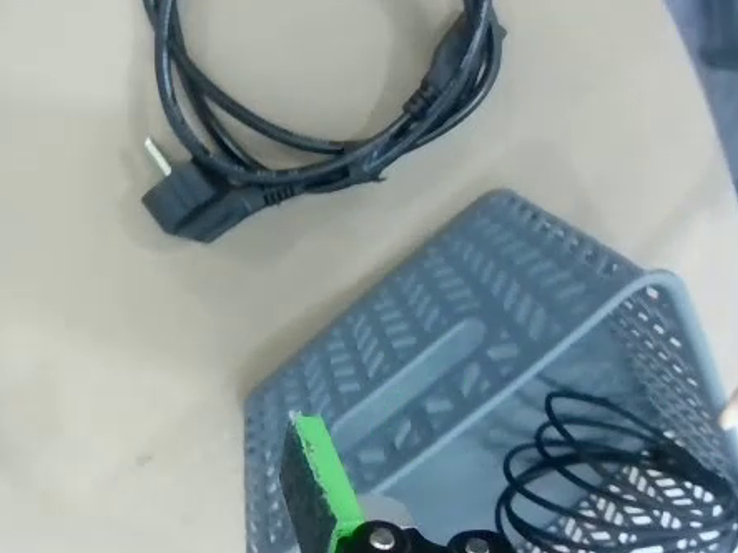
<question>Depth estimate for the spot at (735, 362), please.
(A) 10.9 inches (B) 7.4 inches (C) 15.9 inches</question>
<answer>C</answer>
<question>How distant is the spot at (406, 484) from the spot at (137, 24)?
(A) 12.8 inches (B) 22.1 inches</question>
<answer>A</answer>
<question>Range to the spot at (594, 48)?
(A) 16.9 inches (B) 10.9 inches</question>
<answer>B</answer>
<question>Compute the depth of the spot at (650, 485) in camera coordinates.
(A) 33.5 inches (B) 15.8 inches</question>
<answer>B</answer>
